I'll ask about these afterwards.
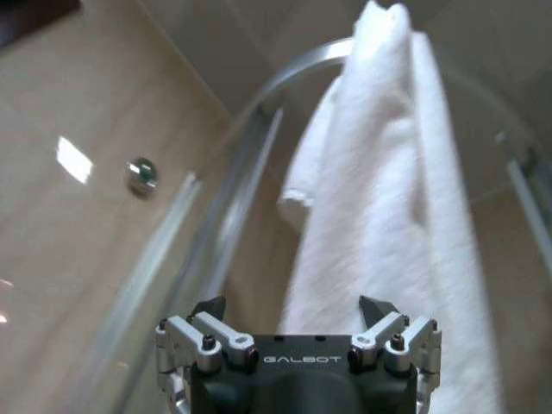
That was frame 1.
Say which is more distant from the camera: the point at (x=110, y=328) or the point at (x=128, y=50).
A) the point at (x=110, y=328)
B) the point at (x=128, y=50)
B
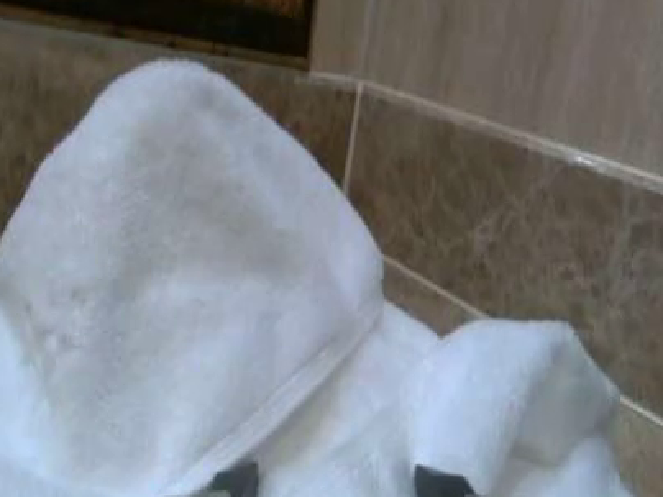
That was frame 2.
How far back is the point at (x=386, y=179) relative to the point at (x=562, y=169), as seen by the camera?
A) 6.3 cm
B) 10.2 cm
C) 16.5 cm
B
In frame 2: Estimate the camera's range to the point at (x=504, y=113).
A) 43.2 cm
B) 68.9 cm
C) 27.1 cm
A
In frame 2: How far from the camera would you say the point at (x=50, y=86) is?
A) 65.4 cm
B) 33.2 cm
B
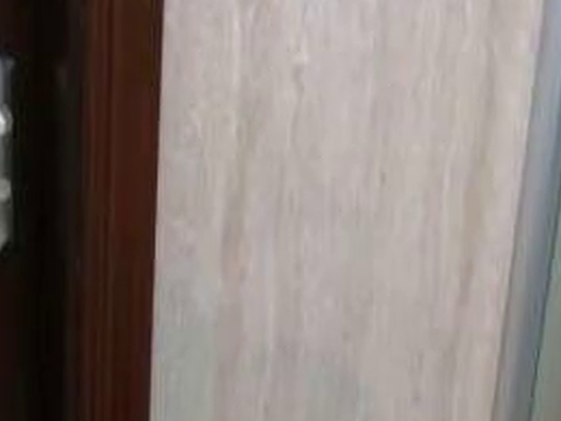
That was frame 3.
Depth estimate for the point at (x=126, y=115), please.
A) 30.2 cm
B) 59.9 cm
B
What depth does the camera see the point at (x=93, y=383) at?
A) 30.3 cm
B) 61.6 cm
B
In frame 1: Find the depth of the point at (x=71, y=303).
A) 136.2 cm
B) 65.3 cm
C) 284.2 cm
B
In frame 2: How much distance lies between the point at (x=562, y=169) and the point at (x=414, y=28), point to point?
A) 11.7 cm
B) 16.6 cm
B
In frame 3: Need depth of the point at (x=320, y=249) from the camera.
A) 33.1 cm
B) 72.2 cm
B
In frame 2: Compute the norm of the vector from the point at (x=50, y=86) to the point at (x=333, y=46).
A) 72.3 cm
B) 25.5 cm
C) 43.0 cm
B
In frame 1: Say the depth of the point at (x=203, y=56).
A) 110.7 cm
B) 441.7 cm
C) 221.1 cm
A
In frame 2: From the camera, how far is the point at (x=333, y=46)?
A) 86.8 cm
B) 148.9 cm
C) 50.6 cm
C
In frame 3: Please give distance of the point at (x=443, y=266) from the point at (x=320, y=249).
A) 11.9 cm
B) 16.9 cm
B
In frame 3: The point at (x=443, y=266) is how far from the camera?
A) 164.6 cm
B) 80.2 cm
B
